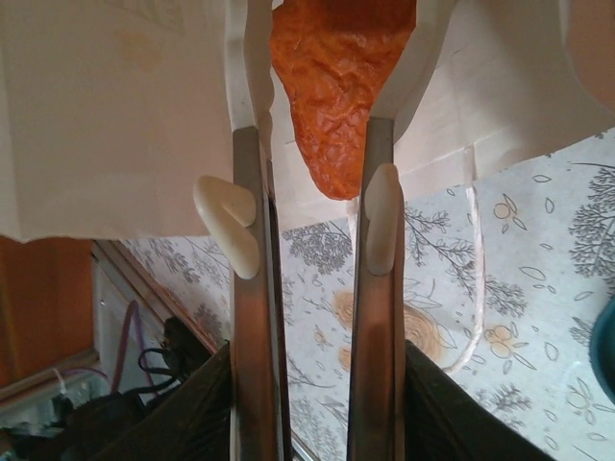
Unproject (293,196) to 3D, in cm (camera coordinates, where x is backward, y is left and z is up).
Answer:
(-26.3, 1.1, 2.6)

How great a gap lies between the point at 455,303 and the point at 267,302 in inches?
5.95

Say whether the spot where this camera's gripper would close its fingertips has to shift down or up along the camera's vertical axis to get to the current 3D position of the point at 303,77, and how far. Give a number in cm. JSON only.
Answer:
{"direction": "up", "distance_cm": 9.7}

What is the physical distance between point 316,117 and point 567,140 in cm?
10.4

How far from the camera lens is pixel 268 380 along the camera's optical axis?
0.076 metres

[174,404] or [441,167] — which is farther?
[441,167]

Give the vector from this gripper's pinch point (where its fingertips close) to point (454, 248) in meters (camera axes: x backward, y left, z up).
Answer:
(-0.099, -0.074, 0.025)

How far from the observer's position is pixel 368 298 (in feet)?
0.255

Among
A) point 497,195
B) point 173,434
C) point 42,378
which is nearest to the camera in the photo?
point 173,434

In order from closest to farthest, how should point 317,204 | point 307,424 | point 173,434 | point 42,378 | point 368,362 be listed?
point 173,434 < point 368,362 < point 317,204 < point 307,424 < point 42,378

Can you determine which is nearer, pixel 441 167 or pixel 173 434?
pixel 173 434

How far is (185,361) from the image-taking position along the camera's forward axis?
400mm

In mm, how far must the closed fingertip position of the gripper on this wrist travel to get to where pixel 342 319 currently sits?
166

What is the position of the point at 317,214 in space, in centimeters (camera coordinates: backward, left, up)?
(-25.2, -0.6, 1.3)

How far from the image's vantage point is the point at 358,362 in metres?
0.076

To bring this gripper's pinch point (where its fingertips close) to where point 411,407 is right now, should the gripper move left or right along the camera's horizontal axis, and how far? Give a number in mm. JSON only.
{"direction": "right", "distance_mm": 18}

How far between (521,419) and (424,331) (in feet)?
0.207

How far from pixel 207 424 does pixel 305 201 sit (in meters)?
0.202

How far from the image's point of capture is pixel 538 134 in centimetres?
15.8

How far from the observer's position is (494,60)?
161 millimetres

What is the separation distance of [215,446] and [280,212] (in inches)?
8.36

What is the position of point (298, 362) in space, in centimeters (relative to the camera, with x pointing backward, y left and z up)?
(-30.0, 0.9, -10.3)

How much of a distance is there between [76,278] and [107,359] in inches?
6.14

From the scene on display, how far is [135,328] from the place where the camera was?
0.496 meters

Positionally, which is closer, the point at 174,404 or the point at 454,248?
the point at 174,404

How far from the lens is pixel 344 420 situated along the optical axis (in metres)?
0.279

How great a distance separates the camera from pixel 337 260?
0.819 feet
